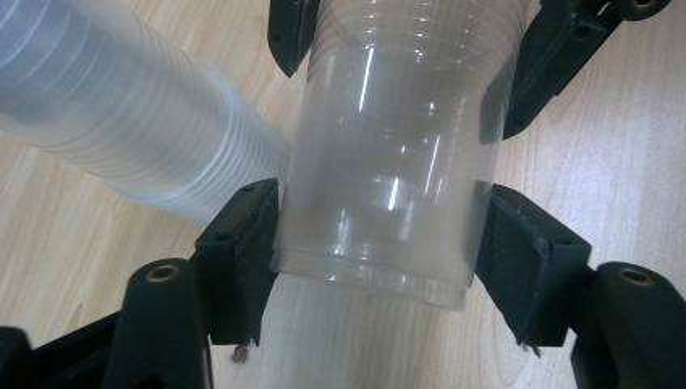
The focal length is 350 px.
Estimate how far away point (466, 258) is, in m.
0.085
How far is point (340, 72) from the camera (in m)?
0.083
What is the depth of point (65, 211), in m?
0.264
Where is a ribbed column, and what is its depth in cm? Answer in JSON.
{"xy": [122, 122], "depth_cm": 11.3}
